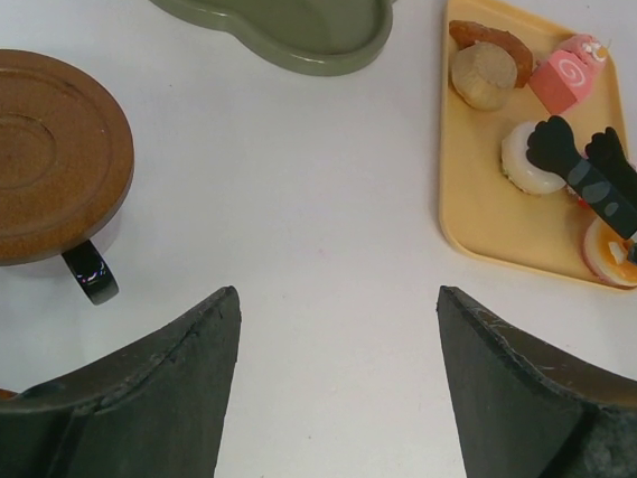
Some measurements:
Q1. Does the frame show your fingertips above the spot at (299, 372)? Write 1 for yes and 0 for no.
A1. 1

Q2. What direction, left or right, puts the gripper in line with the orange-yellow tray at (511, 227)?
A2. right

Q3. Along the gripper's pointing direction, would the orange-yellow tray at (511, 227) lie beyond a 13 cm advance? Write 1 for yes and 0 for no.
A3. 1

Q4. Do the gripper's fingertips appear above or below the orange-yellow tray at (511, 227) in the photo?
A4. below

